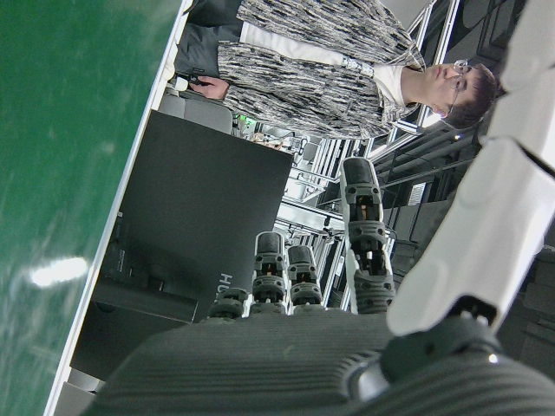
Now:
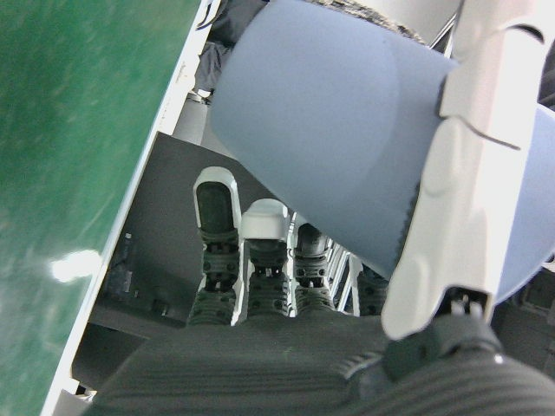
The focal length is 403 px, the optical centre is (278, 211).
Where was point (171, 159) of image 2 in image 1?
[163, 135]
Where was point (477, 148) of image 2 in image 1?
moved
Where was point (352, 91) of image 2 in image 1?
out of view
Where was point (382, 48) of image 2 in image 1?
out of view
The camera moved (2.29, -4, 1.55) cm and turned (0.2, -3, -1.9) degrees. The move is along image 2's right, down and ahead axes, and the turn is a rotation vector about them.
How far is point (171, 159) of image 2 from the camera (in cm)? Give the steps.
Match in image 1: (163, 135)
Lens distortion: small
Corrected for the turn = (163, 135) rotated by (-0.2, 3, 1.9) degrees = (188, 134)
Shift in y = 134 − 159 = -25 px
Pixels from centre = 134 − 211 = -77 px
Depth = (focal length × move down − pixels from centre × move ahead) ÷ shift = (403 × (-4) − (-77) × 1.55) ÷ (-25) = (-1612 − (-119.35)) ÷ (-25) = -1492.65 ÷ (-25) = 59.7 cm
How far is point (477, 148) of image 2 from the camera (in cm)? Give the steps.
Match in image 1: it moved, so can't triangulate
Estimated depth ≈ 7.6 cm
